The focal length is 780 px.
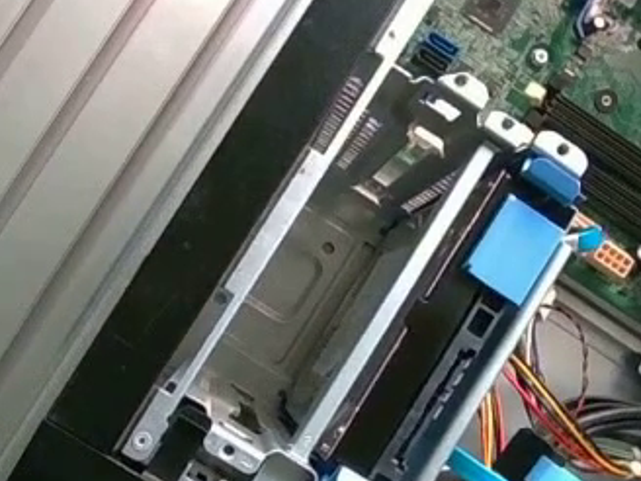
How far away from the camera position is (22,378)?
0.360 metres

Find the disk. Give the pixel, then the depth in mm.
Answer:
(454, 384), 227 mm

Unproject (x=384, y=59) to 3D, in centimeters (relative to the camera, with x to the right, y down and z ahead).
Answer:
(1.7, -4.9, 21.8)

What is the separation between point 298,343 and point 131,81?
0.493 feet

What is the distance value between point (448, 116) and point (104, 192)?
19.2cm

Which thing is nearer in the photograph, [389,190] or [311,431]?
[311,431]

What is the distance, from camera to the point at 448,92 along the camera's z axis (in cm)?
23.1

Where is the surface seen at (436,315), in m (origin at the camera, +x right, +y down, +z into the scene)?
(0.034, 0.022, 0.228)

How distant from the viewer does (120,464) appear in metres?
0.192

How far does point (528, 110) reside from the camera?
1.229 ft

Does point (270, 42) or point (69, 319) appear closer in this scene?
point (69, 319)

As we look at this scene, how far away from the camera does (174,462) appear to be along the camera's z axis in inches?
7.81

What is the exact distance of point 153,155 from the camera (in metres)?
0.378

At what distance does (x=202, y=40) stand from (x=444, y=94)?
188mm

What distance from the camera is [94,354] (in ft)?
0.635

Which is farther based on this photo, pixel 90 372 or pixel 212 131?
pixel 212 131

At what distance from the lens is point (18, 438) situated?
357 millimetres

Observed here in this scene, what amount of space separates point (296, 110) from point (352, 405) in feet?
0.280
